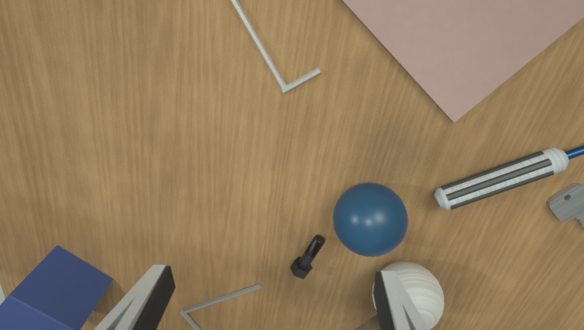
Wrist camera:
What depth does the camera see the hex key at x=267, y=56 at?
Close to 6.9 inches.

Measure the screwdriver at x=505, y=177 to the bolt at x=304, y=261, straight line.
Roughly 5.2 inches.

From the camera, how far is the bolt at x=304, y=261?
It's about 9.0 inches away.

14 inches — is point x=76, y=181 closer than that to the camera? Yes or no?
Yes.

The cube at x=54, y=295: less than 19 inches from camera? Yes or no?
Yes.

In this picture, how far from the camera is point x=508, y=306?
Its depth is about 10.1 inches.

